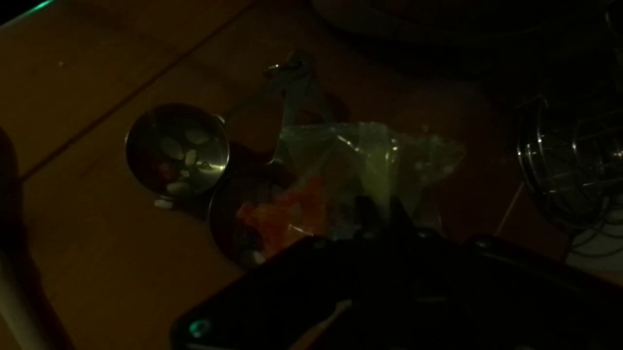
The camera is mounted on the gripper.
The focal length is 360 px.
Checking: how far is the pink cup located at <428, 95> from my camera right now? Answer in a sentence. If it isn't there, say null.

null

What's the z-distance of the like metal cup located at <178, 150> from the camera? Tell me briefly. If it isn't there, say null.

About 24.6 centimeters.

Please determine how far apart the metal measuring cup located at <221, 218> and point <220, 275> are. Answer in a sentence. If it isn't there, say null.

It's about 4.2 centimeters.

